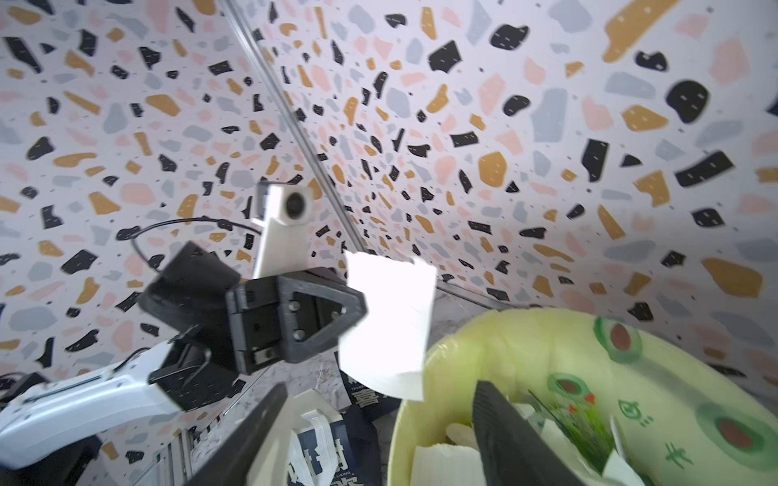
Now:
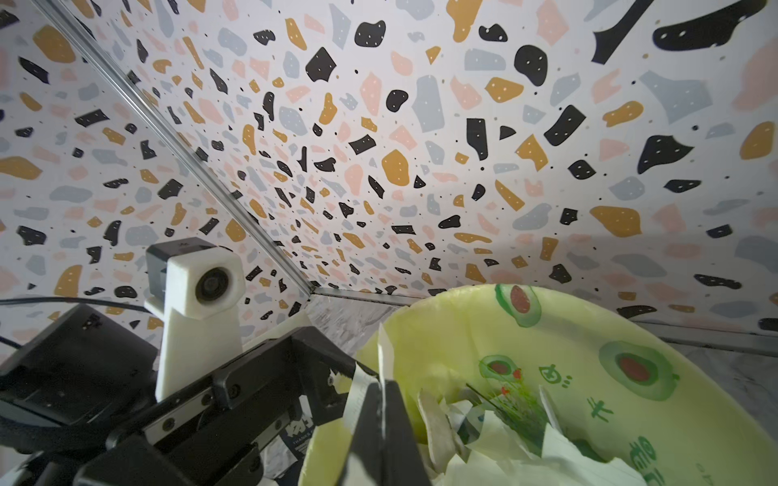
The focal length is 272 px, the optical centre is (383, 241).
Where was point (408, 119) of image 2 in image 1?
[522, 126]
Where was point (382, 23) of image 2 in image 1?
[525, 29]
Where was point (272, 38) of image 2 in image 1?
[403, 22]
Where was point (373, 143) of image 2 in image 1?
[476, 141]
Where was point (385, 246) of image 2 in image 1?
[456, 237]
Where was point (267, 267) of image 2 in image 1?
[334, 227]
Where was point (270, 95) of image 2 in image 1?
[384, 75]
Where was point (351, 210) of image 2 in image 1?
[431, 197]
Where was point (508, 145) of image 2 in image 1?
[627, 174]
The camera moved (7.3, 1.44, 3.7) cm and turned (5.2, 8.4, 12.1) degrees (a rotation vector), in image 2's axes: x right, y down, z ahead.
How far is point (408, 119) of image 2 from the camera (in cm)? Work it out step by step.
Match in image 1: (522, 126)
Lens distortion: small, but non-square pixels can throw off triangulation
Estimated depth ≈ 40.6 cm
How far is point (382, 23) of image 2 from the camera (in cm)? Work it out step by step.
Match in image 1: (525, 29)
Lens distortion: small, but non-square pixels can throw off triangulation
Estimated depth ≈ 33.7 cm
